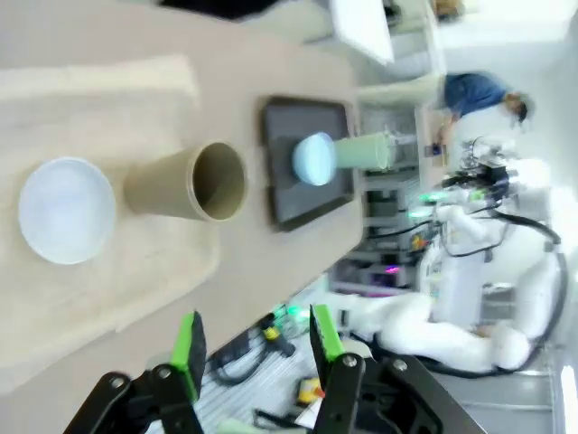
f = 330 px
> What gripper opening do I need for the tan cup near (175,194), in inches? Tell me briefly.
Edge to edge, the tan cup near (175,194) spans 2.8 inches.
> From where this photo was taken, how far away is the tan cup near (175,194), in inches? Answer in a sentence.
From where the picture was taken, the tan cup near (175,194) is about 12.7 inches away.
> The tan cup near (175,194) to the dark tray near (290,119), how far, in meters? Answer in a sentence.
The 3D distance between the tan cup near (175,194) and the dark tray near (290,119) comes to 0.460 meters.
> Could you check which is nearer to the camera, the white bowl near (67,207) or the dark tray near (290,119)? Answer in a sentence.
Comparing how far the white bowl near (67,207) and the dark tray near (290,119) are from the camera, the nearer is the white bowl.
